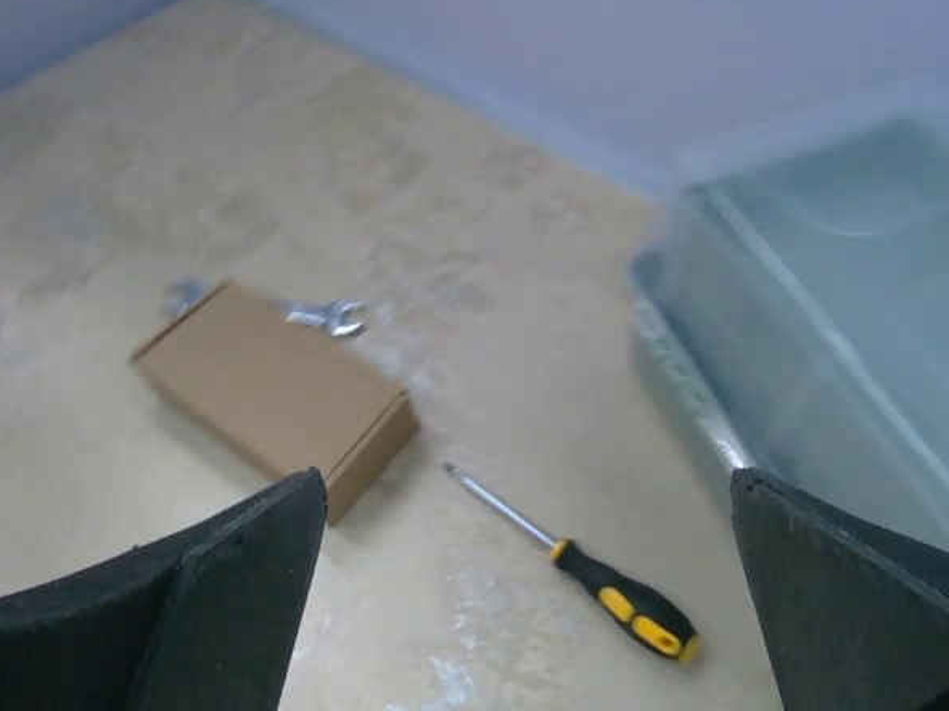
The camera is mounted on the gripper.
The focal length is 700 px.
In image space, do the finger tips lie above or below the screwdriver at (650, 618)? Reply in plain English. In the photo, the finger tips are above the screwdriver at (650, 618).
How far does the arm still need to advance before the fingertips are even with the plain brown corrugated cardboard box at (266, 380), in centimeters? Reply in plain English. Along the tool axis, the plain brown corrugated cardboard box at (266, 380) sits beyond the tool tip by 22.2 cm.
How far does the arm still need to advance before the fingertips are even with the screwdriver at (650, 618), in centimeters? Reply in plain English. Along the tool axis, the screwdriver at (650, 618) sits beyond the tool tip by 7.9 cm.
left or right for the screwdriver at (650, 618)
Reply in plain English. The screwdriver at (650, 618) lies to the gripper's right.
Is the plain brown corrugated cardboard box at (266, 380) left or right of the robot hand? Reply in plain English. Aligning the TCP with the plain brown corrugated cardboard box at (266, 380) requires a shift to the left.
